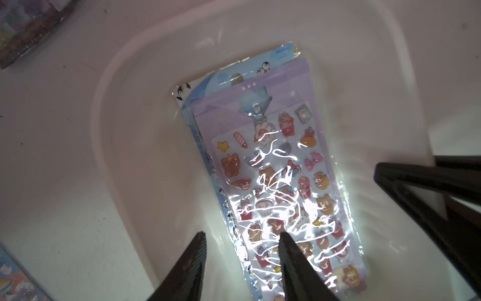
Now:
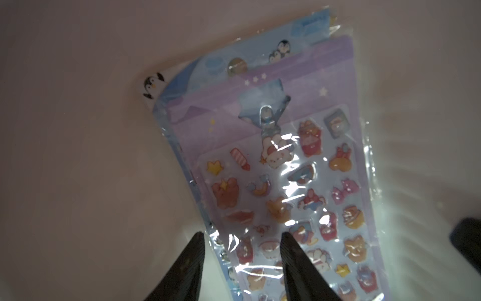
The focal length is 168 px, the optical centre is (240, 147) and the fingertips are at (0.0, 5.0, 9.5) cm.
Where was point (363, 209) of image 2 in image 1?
[328, 174]
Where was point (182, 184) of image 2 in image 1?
[199, 163]
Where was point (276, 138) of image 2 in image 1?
[264, 124]
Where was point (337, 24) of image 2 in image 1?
[298, 51]
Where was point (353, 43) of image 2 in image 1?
[308, 62]
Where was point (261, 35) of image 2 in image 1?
[251, 59]
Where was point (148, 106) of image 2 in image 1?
[179, 105]
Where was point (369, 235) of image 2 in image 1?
[334, 194]
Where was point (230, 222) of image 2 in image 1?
[234, 188]
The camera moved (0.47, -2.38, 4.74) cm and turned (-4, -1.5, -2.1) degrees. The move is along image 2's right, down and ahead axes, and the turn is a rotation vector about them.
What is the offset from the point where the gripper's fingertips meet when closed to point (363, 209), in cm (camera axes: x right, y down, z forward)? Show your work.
In image 1: (328, 174)
Lens distortion: small
With the camera's turn undone = (328, 174) rotated by (4, 1.5, 2.1) degrees = (332, 166)
Shift in y = 166 − 209 = -43 px
Pixels from centre = 166 − 147 = 19 px
Depth = (focal length × move down − pixels from centre × move ahead) ÷ shift = (168 × (-2.38) − 19 × 4.74) ÷ (-43) = (-399.84 − 90.06) ÷ (-43) = -489.9 ÷ (-43) = 11.4 cm
Right of the camera ≈ 8.3 cm
Down from the camera ≈ 3.9 cm
Offset = (right, down, depth) − fingertips = (8.3, 3.9, 11.4) − (0.0, 5.0, 9.5) = (8.3, -1.1, 1.9) cm
Between the fingers? no
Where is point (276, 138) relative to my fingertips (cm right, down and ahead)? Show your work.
In image 1: (264, 124)
Lens distortion: small
With the camera's turn undone = (264, 124) rotated by (4, 1.5, 2.1) degrees = (270, 113)
Shift in y = 113 − 138 = -25 px
Pixels from centre = 113 − 147 = -34 px
Depth = (focal length × move down − pixels from centre × move ahead) ÷ shift = (168 × (-2.38) − (-34) × 4.74) ÷ (-25) = (-399.84 − (-161.16)) ÷ (-25) = -238.68 ÷ (-25) = 9.5 cm
Right of the camera = (x − centre x) × depth ÷ focal length = (276 − 240) × 9.5 ÷ 168 = 2.0 cm
Down from the camera = (y − centre y) × depth ÷ focal length = (138 − 147) × 9.5 ÷ 168 = -0.5 cm
Offset = (right, down, depth) − fingertips = (2.0, -0.5, 9.5) − (0.0, 5.0, 9.5) = (2.0, -5.5, 0.0) cm
Between the fingers? no
